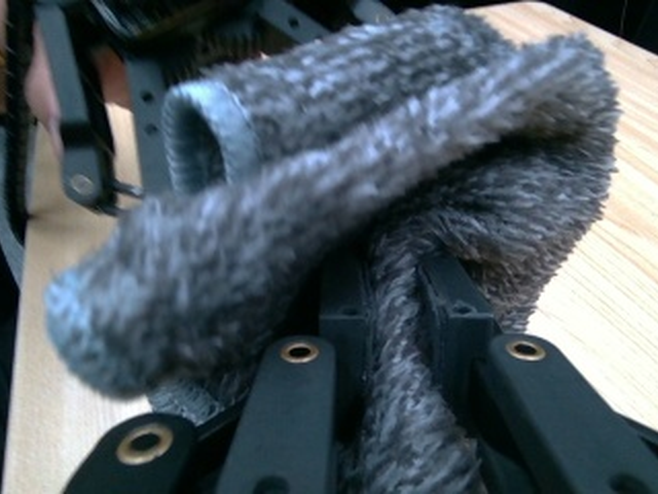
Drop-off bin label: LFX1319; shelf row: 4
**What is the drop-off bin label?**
The drop-off bin label is LFX1319.

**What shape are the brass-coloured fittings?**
They are round rings with a hole in the middle.

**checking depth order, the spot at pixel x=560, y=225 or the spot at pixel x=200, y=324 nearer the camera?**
spot at pixel x=200, y=324

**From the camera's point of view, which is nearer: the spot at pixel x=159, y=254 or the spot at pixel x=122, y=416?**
spot at pixel x=159, y=254

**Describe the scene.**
A black gripper holds a fuzzy grey piece of fabric with a paler edge above a light wooden surface. Another black mechanical part is visible at the upper left, with what looks like a bit of skin beside it.

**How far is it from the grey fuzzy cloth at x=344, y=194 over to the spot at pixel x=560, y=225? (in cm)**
5.2

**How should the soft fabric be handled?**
Pinch a fold firmly and lift slowly.

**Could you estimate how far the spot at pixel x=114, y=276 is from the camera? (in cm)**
7.1

